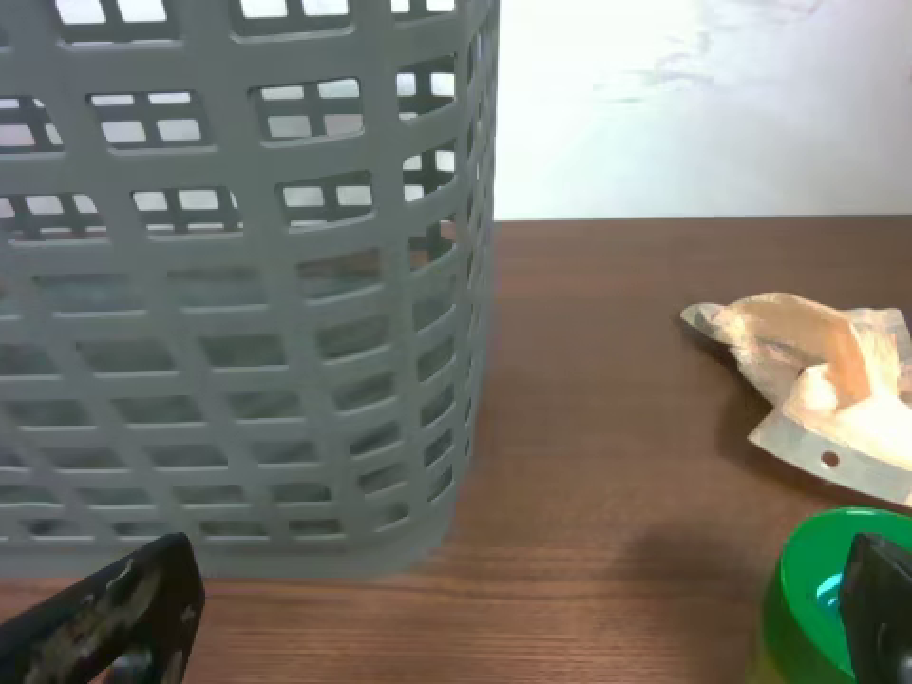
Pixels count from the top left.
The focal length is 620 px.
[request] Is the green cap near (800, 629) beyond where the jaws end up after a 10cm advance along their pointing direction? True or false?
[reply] False.
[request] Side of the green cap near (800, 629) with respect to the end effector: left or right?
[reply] Right.
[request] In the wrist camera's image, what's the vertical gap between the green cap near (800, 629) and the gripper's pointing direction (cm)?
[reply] Down 7.1cm.
